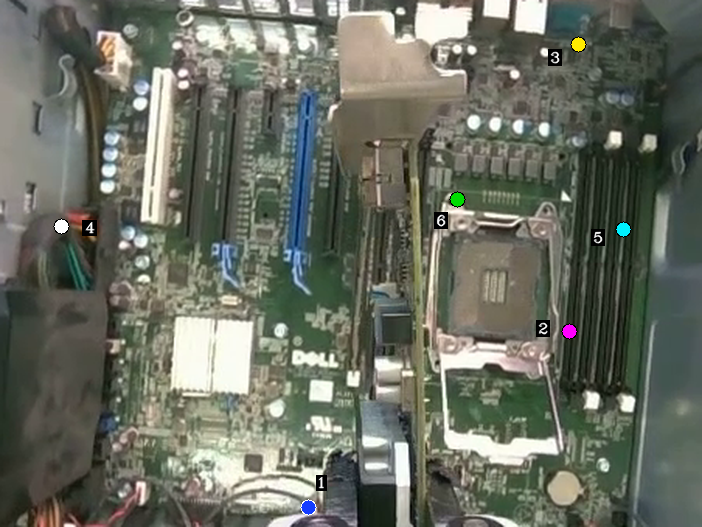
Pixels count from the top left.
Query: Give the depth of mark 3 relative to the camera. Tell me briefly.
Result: Close to 0.362 meters.
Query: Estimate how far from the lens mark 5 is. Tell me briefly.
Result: That's 0.356 meters.
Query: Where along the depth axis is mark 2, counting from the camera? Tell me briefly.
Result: Close to 0.352 meters.
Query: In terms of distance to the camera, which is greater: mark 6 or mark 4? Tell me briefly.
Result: Mark 6, it's more distant.
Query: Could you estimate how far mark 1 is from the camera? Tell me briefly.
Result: I'd say 0.347 meters.
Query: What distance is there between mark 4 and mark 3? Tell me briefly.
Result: Estimated: 0.302 meters.
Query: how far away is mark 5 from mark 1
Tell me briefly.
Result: Best guess: 0.245 meters.
